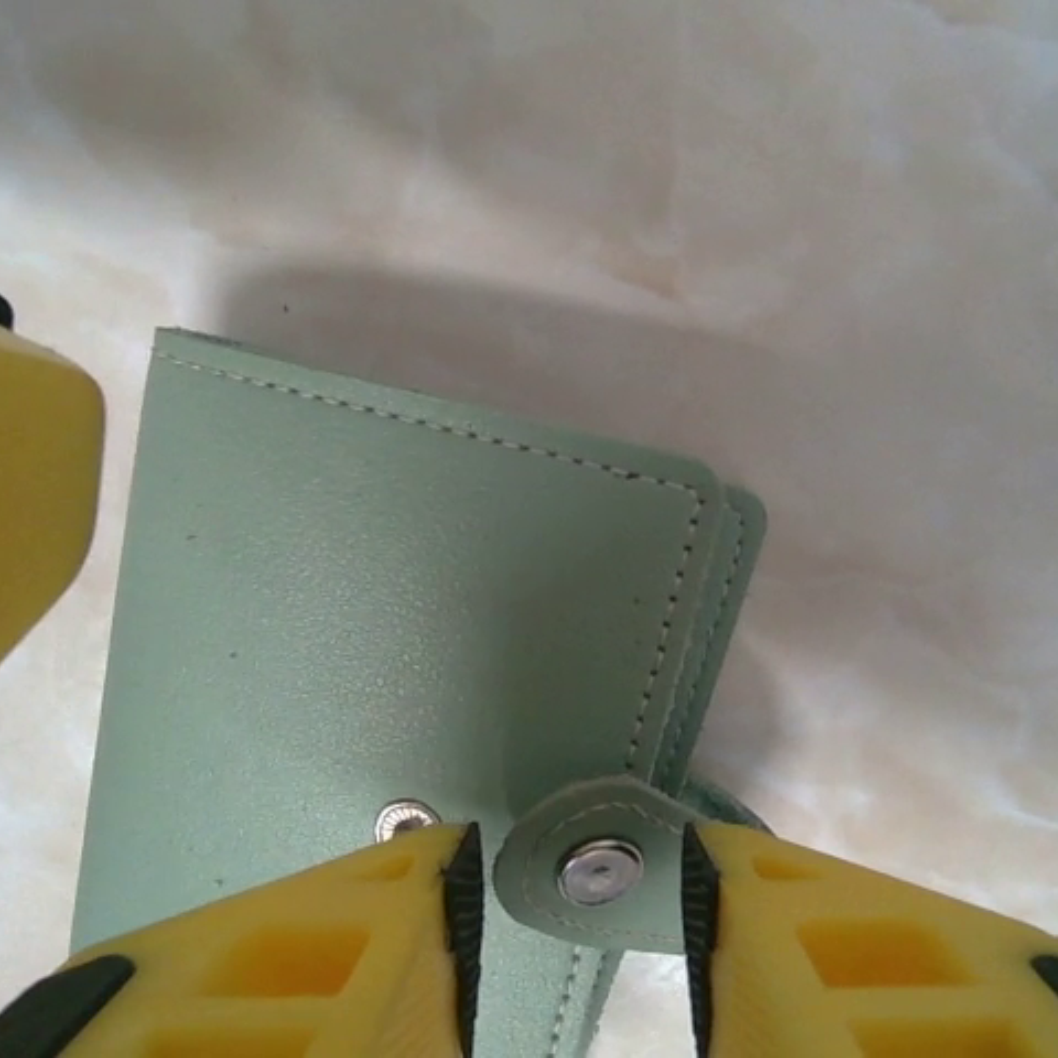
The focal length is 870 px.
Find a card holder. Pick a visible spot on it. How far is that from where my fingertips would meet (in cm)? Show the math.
Where the fingertips would meet: pixel (583, 866), depth ≈ 9.3 cm
Card holder: pixel (389, 594), depth ≈ 9.9 cm
Forward = object depth − fingertip depth = 9.9 − 9.3 = 0.6 cm
Right of the fingertips ≈ -2.2 cm
Down from the fingertips ≈ -2.9 cm
Straight-line distance = √(forward² + right² + down²) = √(0.6² + (-2.2)² + (-2.9)²) = 3.7 cm
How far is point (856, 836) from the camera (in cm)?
12.6
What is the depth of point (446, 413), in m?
0.095
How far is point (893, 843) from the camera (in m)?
0.126
